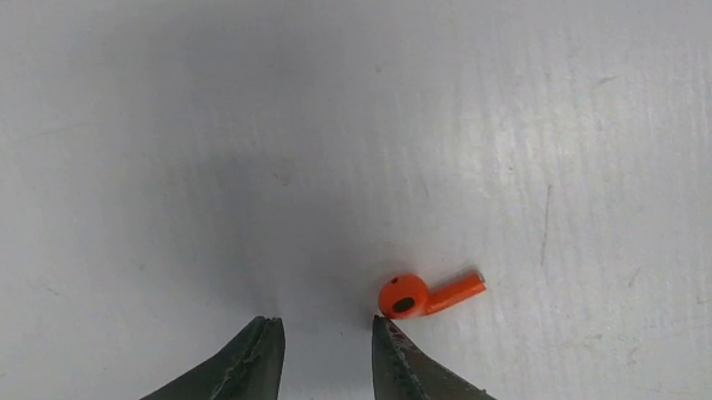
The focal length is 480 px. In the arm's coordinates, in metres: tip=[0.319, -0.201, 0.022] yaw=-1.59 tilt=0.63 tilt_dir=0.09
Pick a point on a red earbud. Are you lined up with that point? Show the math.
Red earbud: pixel (405, 297)
Where the gripper would land if lowered vertically: (325, 320)
Gap right in the image ~ 0.025 m
Gap up in the image ~ 0.011 m
Image right, in the arm's axes = (cos(yaw), sin(yaw)) = (cos(-1.59), sin(-1.59)) = (-0.019, -1.000)
Image up, in the arm's axes = (-sin(yaw), cos(yaw)) = (1.000, -0.019)
Move = gap right * image right + gap up * image up = 0.025 * (-0.019, -1.000) + 0.011 * (1.000, -0.019) = (0.011, -0.025) m
Goal = tip + move = (0.319, -0.201) + (0.011, -0.025) = (0.330, -0.226) m
Distance to move = sqrt(0.011**2 + (-0.025)**2) = 0.027 m
Lined up (within 0.02 m)? 0.027 >= 0.02, so no
